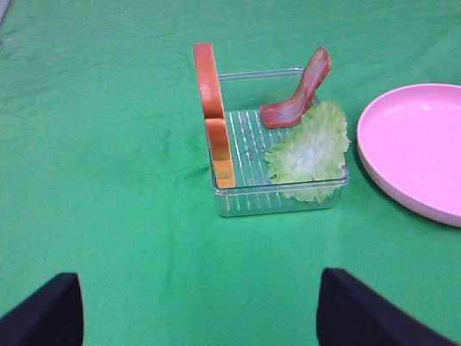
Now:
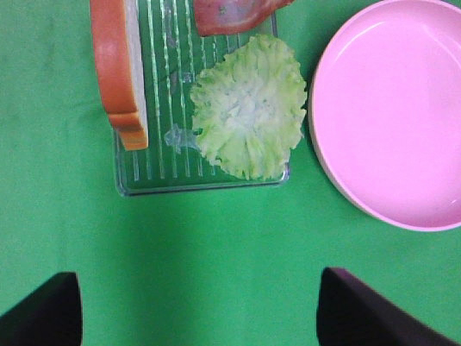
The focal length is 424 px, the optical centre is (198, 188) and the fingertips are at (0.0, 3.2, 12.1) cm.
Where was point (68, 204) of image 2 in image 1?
[177, 225]
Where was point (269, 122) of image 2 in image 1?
[325, 152]
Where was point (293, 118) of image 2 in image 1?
[340, 134]
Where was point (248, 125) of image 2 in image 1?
[311, 166]
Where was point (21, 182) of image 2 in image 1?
[143, 213]
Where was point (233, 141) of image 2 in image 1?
[302, 178]
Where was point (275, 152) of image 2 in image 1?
[334, 167]
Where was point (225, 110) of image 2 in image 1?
[292, 163]
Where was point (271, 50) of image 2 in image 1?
[317, 112]
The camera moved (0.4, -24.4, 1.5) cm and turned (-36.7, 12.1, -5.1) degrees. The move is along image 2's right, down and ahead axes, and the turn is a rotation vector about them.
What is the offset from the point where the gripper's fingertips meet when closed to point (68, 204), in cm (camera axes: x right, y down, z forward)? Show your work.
Match in image 1: (177, 225)
Lens distortion: small
Corrected for the turn = (177, 225) rotated by (36.7, -12.1, 5.1) degrees = (80, -87)
Disparity in y = -87 - 204 = -291 px
Pixels from centre = -87 - 188 = -275 px
Depth = (focal length · move down - pixels from centre · move ahead) / disparity = (424 · (-24.4) - (-275) · 1.5) / (-291) = (-10345.6 - (-412.5)) / (-291) = -9933.1 / (-291) = 34.1 cm
Right of the camera = (x - centre x) · depth / focal length = (68 - 198) · 34.1 / 424 = -10.5 cm
Down from the camera = (y - centre y) · depth / focal length = (204 - 188) · 34.1 / 424 = 1.3 cm
Offset = (right, down, depth) - fingertips = (-10.5, 1.3, 34.1) - (0.0, 3.2, 12.1) = (-10.5, -1.9, 22.0) cm
Would closing now pinch that exact spot? no
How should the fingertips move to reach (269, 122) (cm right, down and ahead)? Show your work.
Match in image 1: (325, 152)
Lens distortion: small
Corrected for the turn = (325, 152) rotated by (36.7, -12.1, 5.1) degrees = (271, -165)
Disparity in y = -165 - 122 = -287 px
Pixels from centre = -165 - 188 = -353 px
Depth = (focal length · move down - pixels from centre · move ahead) / disparity = (424 · (-24.4) - (-353) · 1.5) / (-287) = (-10345.6 - (-529.5)) / (-287) = -9816.1 / (-287) = 34.2 cm
Right of the camera = (x - centre x) · depth / focal length = (269 - 198) · 34.2 / 424 = 5.7 cm
Down from the camera = (y - centre y) · depth / focal length = (122 - 188) · 34.2 / 424 = -5.3 cm
Offset = (right, down, depth) - fingertips = (5.7, -5.3, 34.2) - (0.0, 3.2, 12.1) = (5.7, -8.5, 22.1) cm
Would closing now pinch that exact spot? no
